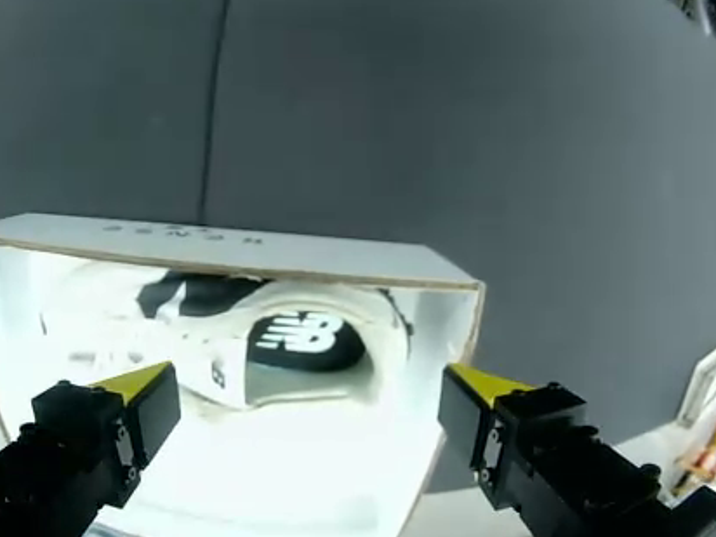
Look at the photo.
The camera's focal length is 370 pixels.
How do the point at column 131, row 294 and the point at column 367, row 141 compare, which is closer to the camera? Tell me briefly.
Should be the point at column 131, row 294.

At what distance from the camera does the point at column 405, row 473 appear? Give it in cm. Tell me briefly.
Somewhere near 28.2 centimeters.

Distance, the point at column 235, row 251 to the point at column 506, row 59? Give it in cm. Tell me briefly.
Around 27.7 centimeters.

which one closer to camera, the point at column 506, row 59 or the point at column 551, row 402? Tell me briefly.
The point at column 551, row 402, it seems.

Please report the distance between the lens and the point at column 235, row 251. Give it in cm. Tell me briefly.
21.4 centimeters or so.

Estimate how far from the lens the point at column 113, row 65 is. Give it in cm. Answer in a sentence.
It's roughly 22.0 centimeters from the lens.

Find the distance between the point at column 405, row 473 and the point at column 367, row 141. Give it in cm. Tell me briefly.
Best guess: 27.7 centimeters.

